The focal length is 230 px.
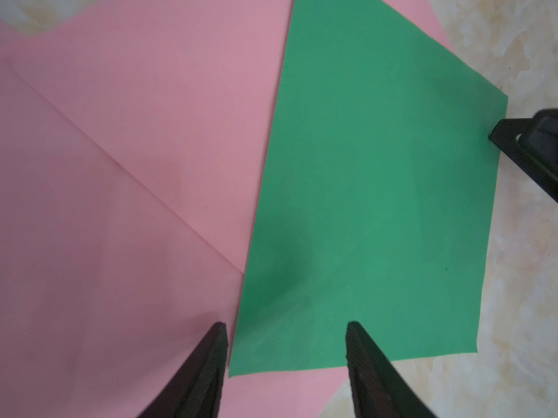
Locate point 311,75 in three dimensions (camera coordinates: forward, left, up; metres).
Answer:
(0.111, -0.016, 0.061)

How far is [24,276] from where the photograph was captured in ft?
0.26

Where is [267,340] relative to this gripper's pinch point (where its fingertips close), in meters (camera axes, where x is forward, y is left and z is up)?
(0.014, 0.009, -0.009)

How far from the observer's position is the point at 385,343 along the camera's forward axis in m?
0.14

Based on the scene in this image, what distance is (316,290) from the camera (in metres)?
0.12

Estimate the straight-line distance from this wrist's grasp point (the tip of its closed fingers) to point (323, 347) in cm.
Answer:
3.7

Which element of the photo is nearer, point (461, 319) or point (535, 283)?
point (461, 319)

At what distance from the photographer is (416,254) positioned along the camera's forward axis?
14.3 centimetres

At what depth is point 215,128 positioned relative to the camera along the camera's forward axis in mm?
98

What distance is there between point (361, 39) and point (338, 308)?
0.441ft

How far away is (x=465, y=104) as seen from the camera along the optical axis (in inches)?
6.11

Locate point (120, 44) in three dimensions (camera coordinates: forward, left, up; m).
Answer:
(0.085, 0.057, 0.056)

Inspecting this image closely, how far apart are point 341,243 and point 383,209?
33 mm

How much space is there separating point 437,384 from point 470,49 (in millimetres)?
222

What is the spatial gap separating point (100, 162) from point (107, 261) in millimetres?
33

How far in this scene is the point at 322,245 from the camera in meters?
0.12

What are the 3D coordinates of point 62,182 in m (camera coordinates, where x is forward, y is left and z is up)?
(0.082, 0.073, 0.009)

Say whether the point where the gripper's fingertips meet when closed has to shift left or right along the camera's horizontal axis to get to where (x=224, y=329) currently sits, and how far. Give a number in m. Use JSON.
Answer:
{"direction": "left", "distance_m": 0.025}

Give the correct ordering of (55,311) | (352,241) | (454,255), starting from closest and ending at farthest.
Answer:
1. (55,311)
2. (352,241)
3. (454,255)

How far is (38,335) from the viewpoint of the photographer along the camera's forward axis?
0.08 metres

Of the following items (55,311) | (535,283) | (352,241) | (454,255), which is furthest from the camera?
(535,283)

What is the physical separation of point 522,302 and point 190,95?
29.5cm

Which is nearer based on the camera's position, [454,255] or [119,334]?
[119,334]

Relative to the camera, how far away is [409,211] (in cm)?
13.8

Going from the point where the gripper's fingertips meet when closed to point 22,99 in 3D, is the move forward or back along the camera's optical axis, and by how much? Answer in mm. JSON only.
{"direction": "back", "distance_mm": 19}

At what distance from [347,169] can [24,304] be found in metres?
0.13
